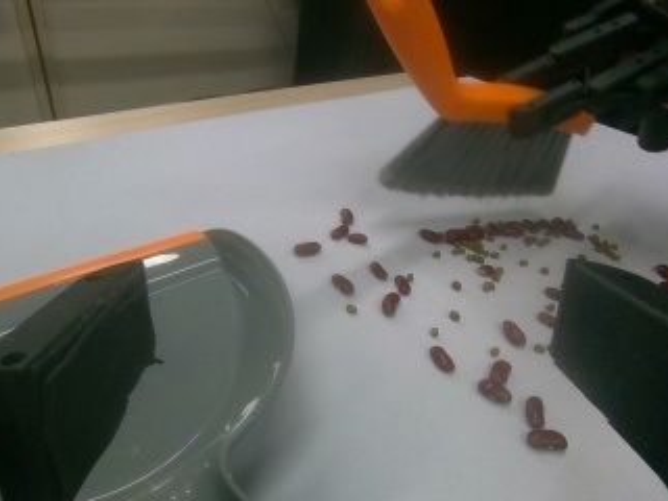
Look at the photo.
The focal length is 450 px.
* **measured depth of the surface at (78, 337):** 7 cm.
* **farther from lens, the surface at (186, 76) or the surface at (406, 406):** The surface at (186, 76).
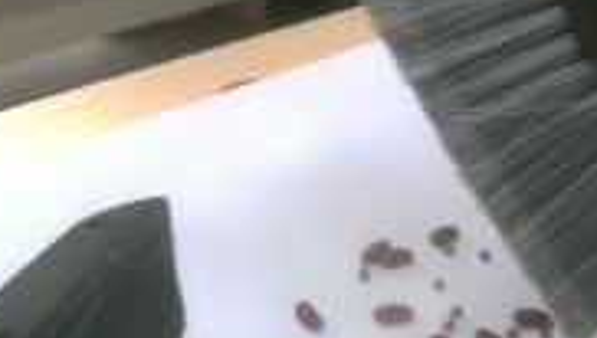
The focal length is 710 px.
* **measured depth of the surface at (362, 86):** 46 cm.
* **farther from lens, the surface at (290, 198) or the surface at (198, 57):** The surface at (198, 57).
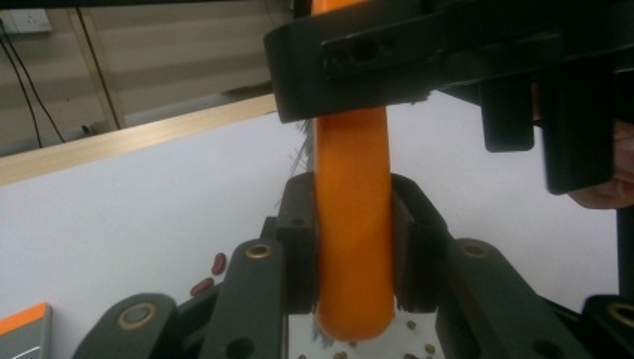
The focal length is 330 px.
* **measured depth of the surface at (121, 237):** 24 cm.
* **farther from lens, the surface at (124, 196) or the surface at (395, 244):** The surface at (124, 196).
